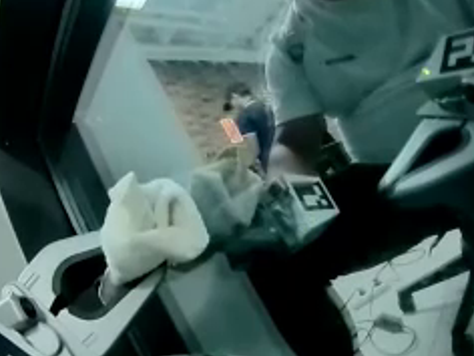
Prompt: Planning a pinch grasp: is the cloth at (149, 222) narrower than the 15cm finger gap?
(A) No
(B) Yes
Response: B

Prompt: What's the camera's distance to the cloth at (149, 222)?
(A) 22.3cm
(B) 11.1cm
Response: A

